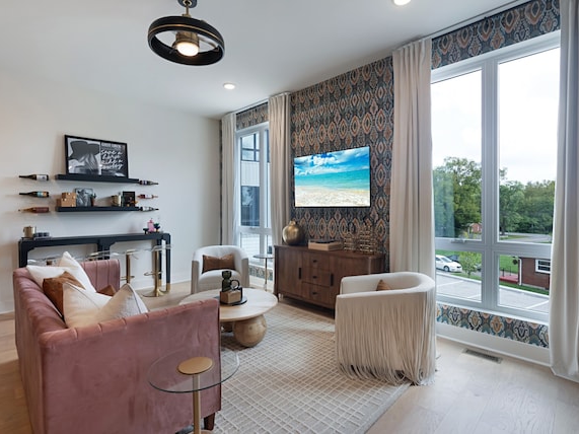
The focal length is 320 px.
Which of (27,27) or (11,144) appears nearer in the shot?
(27,27)

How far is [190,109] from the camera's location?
5.17 metres

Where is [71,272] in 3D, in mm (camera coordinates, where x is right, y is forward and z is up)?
(-1610, 2343, -408)

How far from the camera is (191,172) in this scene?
550 centimetres

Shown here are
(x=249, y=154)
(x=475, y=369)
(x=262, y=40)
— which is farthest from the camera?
(x=249, y=154)

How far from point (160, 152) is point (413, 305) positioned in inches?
175

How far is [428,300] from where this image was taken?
7.26 ft

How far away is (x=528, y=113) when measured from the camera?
8.71 ft

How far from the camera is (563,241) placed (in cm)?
229

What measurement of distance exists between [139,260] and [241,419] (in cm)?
369

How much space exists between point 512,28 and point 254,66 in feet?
8.07

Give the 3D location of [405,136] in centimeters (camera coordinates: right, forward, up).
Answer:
(114, 315, 80)

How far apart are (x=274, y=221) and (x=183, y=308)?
9.93 ft

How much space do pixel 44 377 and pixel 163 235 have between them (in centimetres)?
378

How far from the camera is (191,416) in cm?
167

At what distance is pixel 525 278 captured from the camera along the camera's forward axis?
105 inches

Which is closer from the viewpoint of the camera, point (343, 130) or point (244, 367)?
point (244, 367)

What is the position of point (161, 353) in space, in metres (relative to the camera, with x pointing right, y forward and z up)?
(-0.61, 1.52, -0.65)

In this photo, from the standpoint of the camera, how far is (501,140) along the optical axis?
9.16ft

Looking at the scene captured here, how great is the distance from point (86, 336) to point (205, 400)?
0.74 metres

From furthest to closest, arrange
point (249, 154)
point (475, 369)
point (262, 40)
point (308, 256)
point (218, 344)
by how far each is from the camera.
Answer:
point (249, 154) → point (308, 256) → point (262, 40) → point (475, 369) → point (218, 344)

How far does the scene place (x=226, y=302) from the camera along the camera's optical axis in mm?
2741

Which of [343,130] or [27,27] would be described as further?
[343,130]
